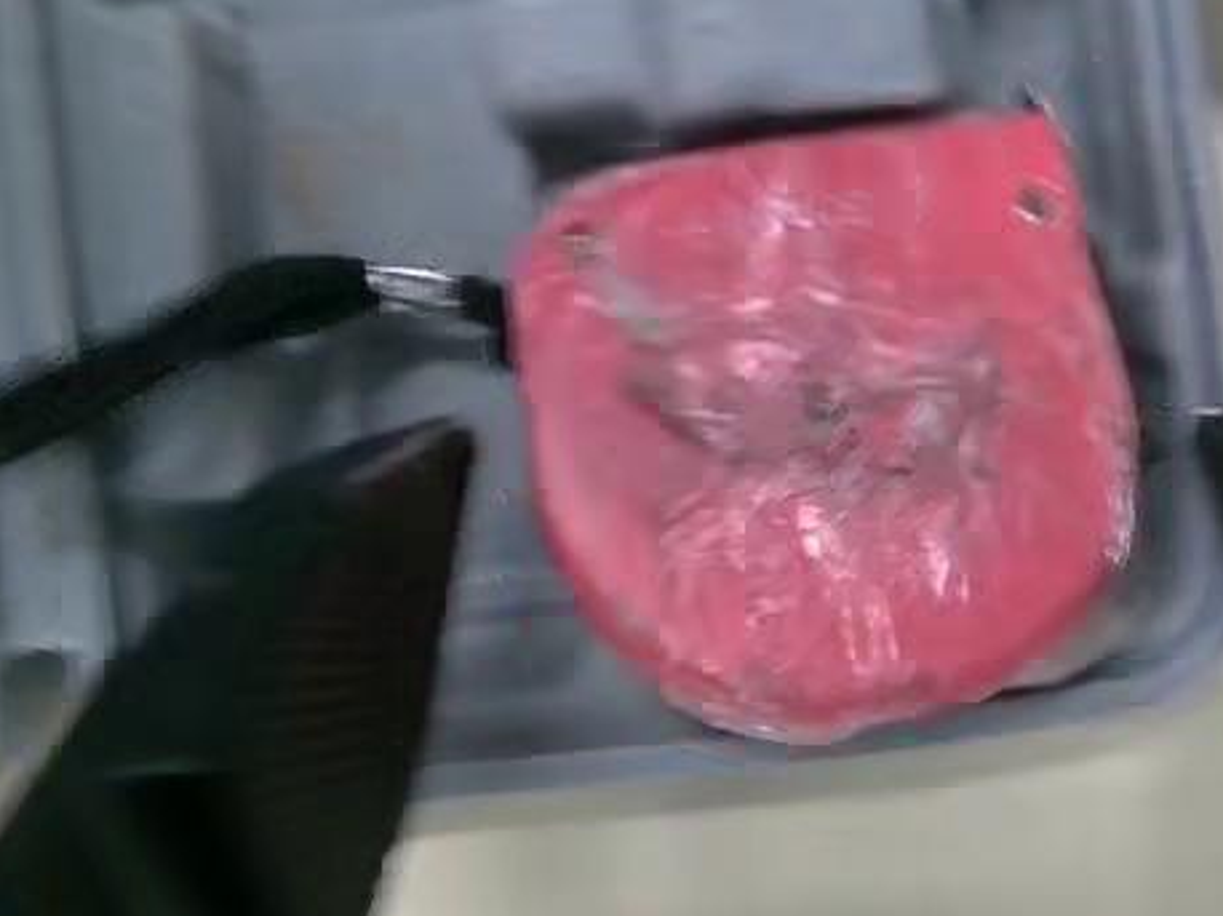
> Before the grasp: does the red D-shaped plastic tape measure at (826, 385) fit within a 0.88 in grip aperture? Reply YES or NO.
NO.
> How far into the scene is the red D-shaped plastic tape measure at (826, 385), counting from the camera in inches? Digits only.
3.8
